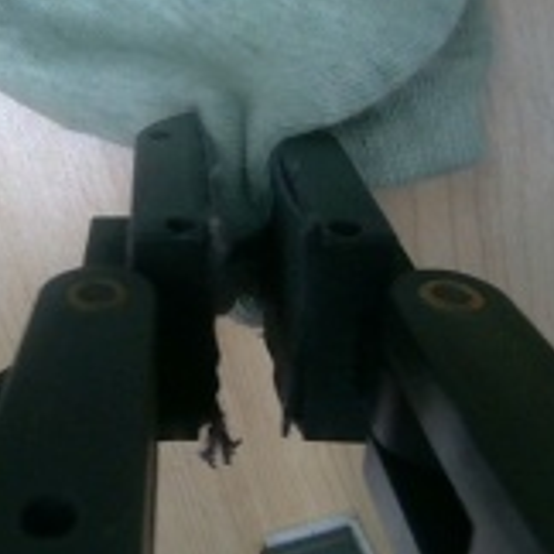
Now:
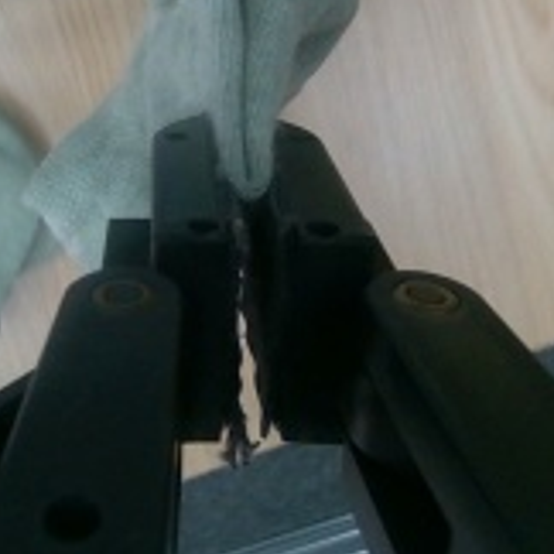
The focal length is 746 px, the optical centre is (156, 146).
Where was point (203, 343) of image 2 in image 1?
on the gripper
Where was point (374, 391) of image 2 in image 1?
on the gripper
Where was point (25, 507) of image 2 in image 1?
on the gripper
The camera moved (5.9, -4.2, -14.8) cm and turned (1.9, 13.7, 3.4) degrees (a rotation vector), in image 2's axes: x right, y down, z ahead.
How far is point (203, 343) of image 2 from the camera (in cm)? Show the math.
Match in image 1: it moves with the camera, so can't triangulate
Estimated depth ≈ 7.9 cm
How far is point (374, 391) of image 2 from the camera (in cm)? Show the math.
Match in image 1: it moves with the camera, so can't triangulate
Estimated depth ≈ 7.1 cm
